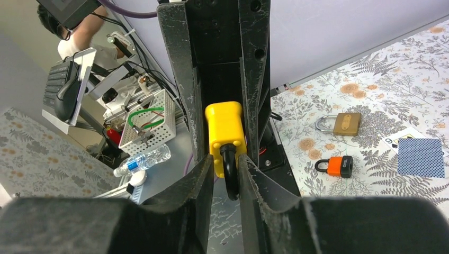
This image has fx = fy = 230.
need to line the fingers up with the orange padlock at column 338, row 165, which way, left or right?
right
Give the along-axis distance from the fingertip plane to the orange padlock at column 338, row 165.
about 15.7 centimeters
